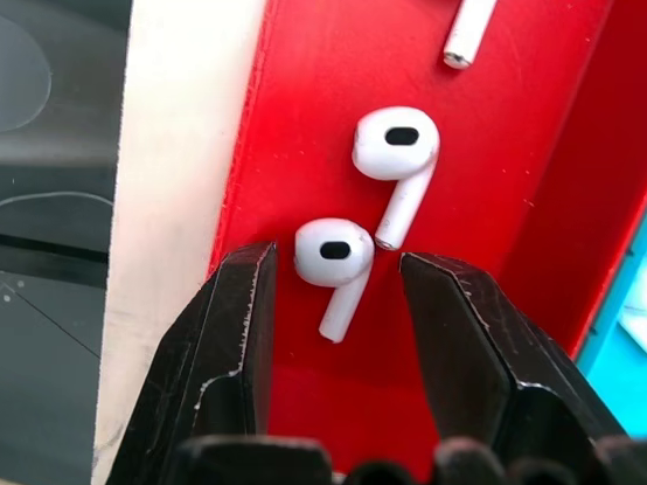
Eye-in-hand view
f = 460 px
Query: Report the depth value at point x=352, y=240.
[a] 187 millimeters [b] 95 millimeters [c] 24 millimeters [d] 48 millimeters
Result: [b]
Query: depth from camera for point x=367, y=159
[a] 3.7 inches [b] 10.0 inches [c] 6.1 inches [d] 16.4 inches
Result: [a]
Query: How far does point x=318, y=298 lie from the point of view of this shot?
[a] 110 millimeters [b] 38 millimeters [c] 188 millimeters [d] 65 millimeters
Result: [a]
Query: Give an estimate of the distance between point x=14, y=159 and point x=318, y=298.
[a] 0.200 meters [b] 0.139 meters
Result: [a]
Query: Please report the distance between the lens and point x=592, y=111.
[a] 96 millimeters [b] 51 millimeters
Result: [a]
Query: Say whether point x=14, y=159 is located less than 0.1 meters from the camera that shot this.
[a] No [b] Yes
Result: [a]
